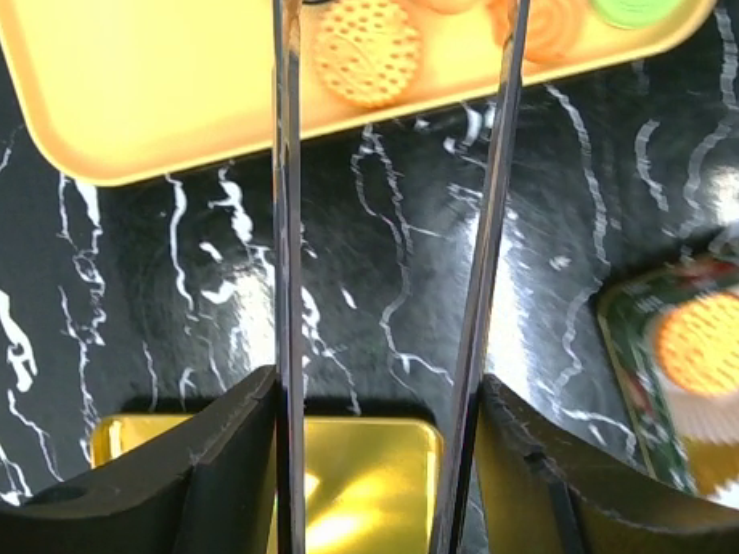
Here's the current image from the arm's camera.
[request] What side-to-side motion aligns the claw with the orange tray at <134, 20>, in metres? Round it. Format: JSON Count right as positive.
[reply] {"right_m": -0.11}
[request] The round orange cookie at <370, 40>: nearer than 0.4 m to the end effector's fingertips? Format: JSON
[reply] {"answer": true}
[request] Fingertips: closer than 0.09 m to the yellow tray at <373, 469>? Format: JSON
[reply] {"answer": false}
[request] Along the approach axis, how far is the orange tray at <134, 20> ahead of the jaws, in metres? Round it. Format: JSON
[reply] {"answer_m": 0.20}
